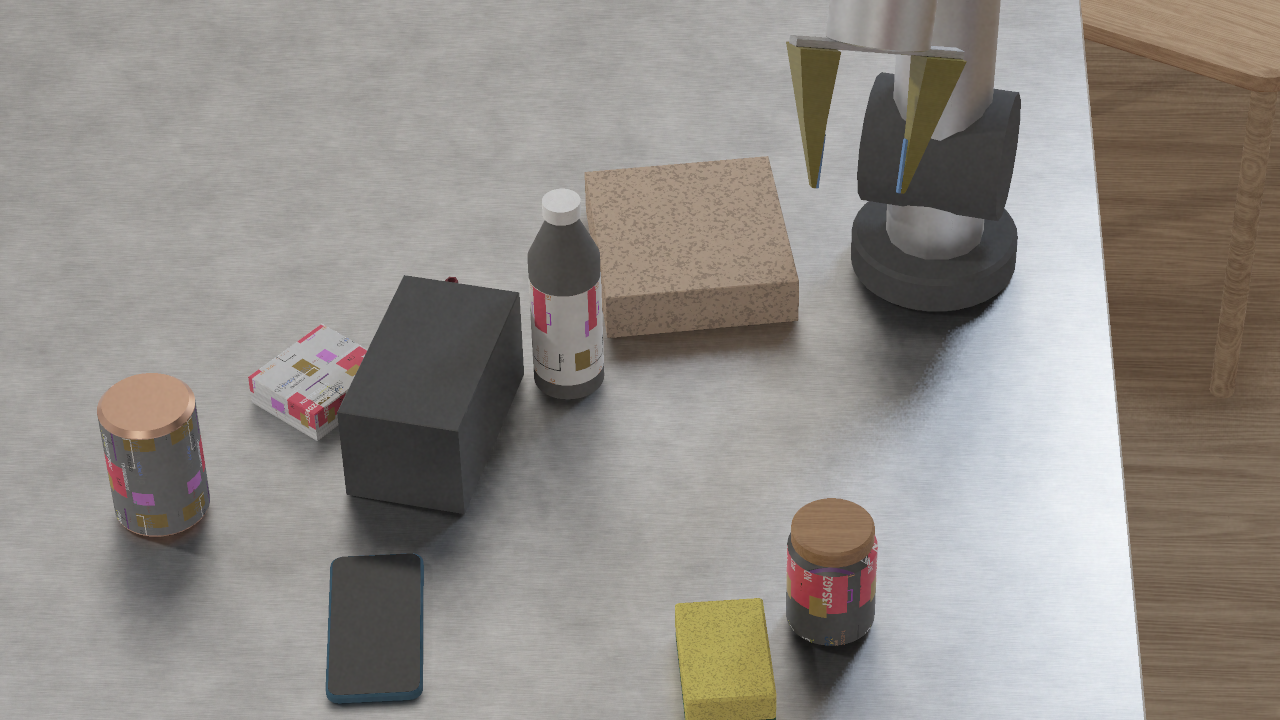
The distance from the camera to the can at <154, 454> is 2.29m.
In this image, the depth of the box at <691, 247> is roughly 2.54m.
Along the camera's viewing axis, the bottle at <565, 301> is 2.39m out.
